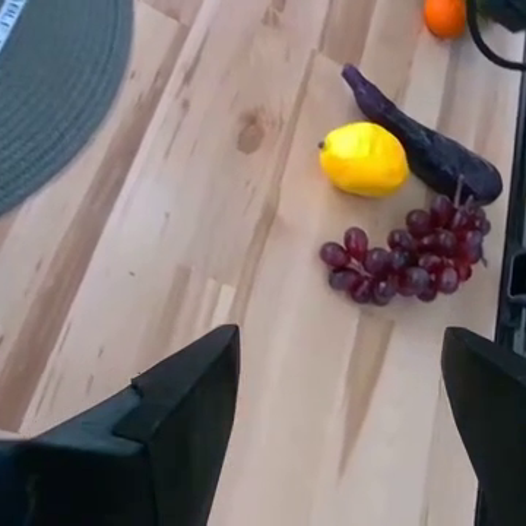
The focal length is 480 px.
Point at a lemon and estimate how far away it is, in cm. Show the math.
Location: (364, 159)
Edge pixels: (320, 159), (405, 159)
Size in the image = 405 − 320 = 85 px
Actual size ≈ 6.1 cm
Distance = focal length × actual size ÷ size in the image = 480 × 6.1 ÷ 85 = 34.4 cm
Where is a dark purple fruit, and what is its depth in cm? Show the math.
Location: (441, 161)
Edge pixels: (357, 102), (494, 199)
Size in the image = √((494 − 357)² + (199 − 102)²) = 168 px
Actual size ≈ 13.7 cm
Distance = focal length × actual size ÷ size in the image = 480 × 13.7 ÷ 168 = 39.1 cm
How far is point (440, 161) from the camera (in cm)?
37.6
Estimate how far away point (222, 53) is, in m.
0.34
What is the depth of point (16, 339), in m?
0.25
